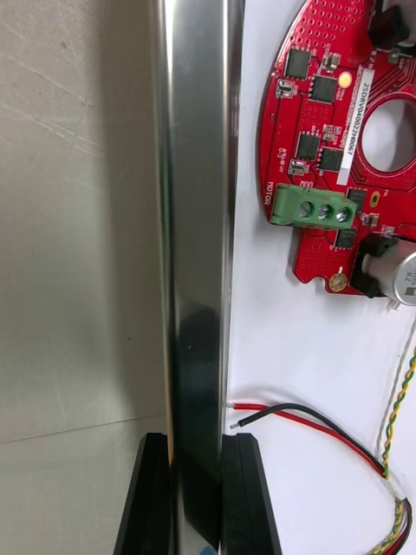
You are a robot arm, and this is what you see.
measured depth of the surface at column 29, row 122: 7.9 centimetres
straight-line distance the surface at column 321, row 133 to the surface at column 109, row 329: 8.1 centimetres
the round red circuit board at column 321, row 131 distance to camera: 8.8 centimetres
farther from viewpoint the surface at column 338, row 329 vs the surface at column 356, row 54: the surface at column 338, row 329
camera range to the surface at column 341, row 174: 9.2 centimetres
